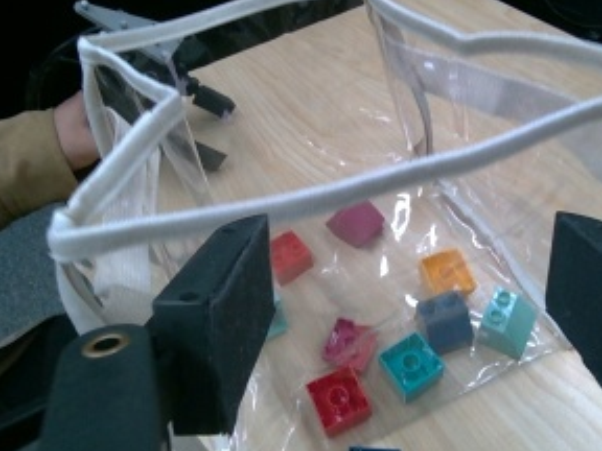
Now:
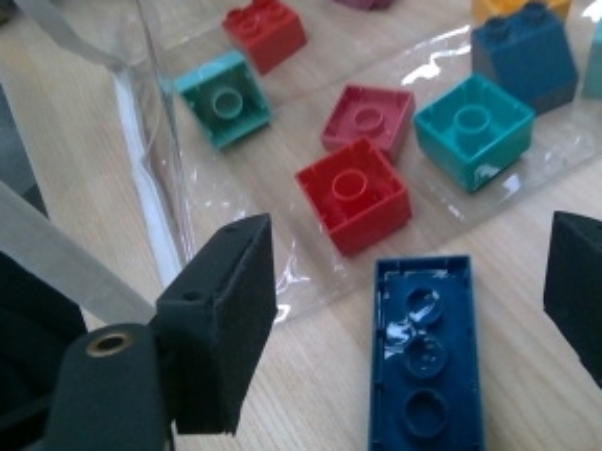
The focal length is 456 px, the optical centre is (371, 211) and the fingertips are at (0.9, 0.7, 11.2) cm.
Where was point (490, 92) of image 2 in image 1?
[422, 346]
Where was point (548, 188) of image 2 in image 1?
[450, 404]
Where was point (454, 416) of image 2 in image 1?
out of view
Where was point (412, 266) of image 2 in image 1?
out of view
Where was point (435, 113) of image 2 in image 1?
[390, 355]
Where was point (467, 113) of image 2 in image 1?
[408, 356]
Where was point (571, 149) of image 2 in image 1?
[466, 379]
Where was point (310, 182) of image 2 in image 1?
[315, 392]
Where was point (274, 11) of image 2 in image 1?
[296, 249]
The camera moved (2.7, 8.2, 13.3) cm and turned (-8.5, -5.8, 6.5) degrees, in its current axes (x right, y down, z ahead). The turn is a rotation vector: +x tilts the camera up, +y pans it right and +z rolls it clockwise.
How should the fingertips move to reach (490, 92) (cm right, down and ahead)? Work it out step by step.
Match in image 1: (422, 346)
Lens distortion: small
With the camera's turn undone = (422, 346) rotated by (8.5, 5.8, -6.5) degrees = (478, 268)
Disparity in y = 268 − 92 = 176 px
Pixels from centre = 268 − 211 = 57 px
Depth = (focal length × move down − pixels from centre × move ahead) ÷ disparity = (456 × 8.2 − 57 × 13.3) ÷ 176 = (3739.2 − 758.1) ÷ 176 = 2981.1 ÷ 176 = 16.9 cm
Right of the camera = (x − centre x) × depth ÷ focal length = (490 − 371) × 16.9 ÷ 456 = 4.4 cm
Down from the camera = (y − centre y) × depth ÷ focal length = (92 − 211) × 16.9 ÷ 456 = -4.4 cm
From the fingertips = (right, down, depth) − fingertips = (4.4, -4.4, 16.9) − (0.9, 0.7, 11.2) = (3.5, -5.1, 5.7) cm
Between the fingers? no
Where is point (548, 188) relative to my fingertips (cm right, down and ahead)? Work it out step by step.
Match in image 1: (450, 404)
Lens distortion: small
With the camera's turn undone = (450, 404) rotated by (8.5, 5.8, -6.5) degrees = (511, 320)
Disparity in y = 320 − 188 = 132 px
Pixels from centre = 320 − 211 = 109 px
Depth = (focal length × move down − pixels from centre × move ahead) ÷ disparity = (456 × 8.2 − 109 × 13.3) ÷ 132 = (3739.2 − 1449.7) ÷ 132 = 2289.5 ÷ 132 = 17.3 cm
Right of the camera = (x − centre x) × depth ÷ focal length = (548 − 371) × 17.3 ÷ 456 = 6.7 cm
Down from the camera = (y − centre y) × depth ÷ focal length = (188 − 211) × 17.3 ÷ 456 = -0.9 cm
From the fingertips = (right, down, depth) − fingertips = (6.7, -0.9, 17.3) − (0.9, 0.7, 11.2) = (5.8, -1.6, 6.1) cm
Between the fingers? no
